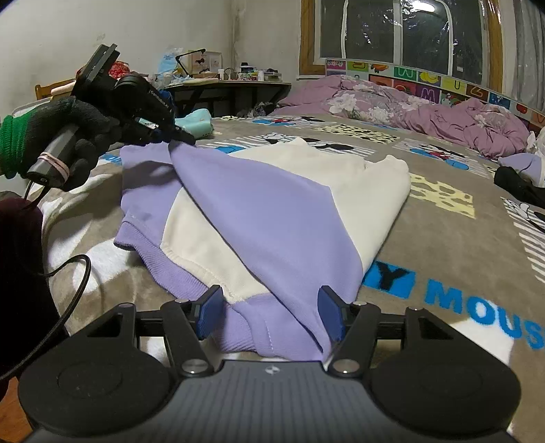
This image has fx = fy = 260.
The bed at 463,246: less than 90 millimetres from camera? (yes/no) no
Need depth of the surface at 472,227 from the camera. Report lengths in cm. around 24.7 centimetres
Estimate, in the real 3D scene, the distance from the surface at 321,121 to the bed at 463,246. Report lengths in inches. around 37.9 inches
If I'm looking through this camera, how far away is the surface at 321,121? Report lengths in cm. around 105.4 centimetres
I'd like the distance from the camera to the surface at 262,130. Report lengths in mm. around 712 millimetres
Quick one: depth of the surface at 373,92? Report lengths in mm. around 1374 millimetres
